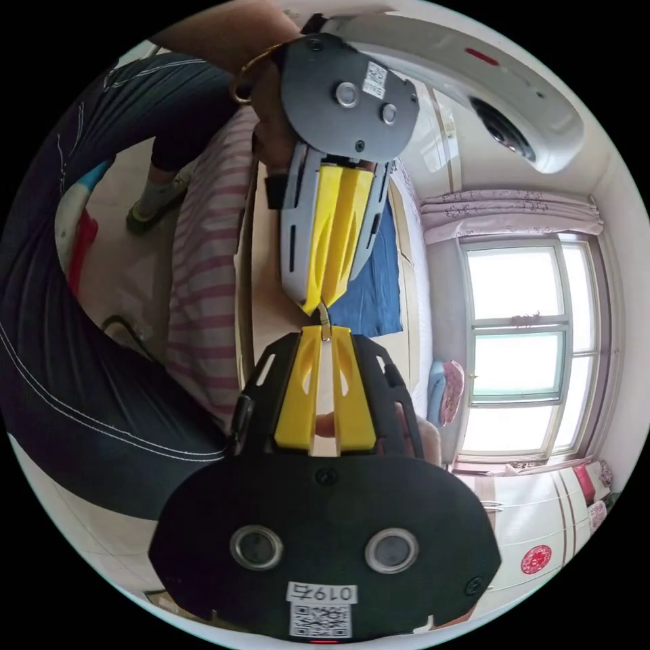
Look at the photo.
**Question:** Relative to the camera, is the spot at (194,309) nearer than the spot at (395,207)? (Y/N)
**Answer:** Y

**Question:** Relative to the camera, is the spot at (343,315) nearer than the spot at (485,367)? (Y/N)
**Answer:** Y

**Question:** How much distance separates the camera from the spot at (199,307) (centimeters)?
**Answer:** 24.9 cm

